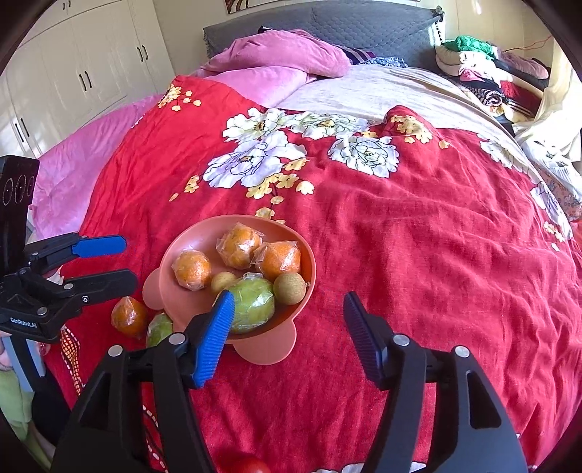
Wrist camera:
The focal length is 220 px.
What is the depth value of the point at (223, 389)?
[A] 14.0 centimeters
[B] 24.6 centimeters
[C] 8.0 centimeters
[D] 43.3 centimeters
A
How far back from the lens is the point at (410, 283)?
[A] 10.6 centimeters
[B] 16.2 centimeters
B
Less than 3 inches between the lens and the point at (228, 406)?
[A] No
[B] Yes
A
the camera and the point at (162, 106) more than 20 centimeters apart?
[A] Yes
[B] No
A
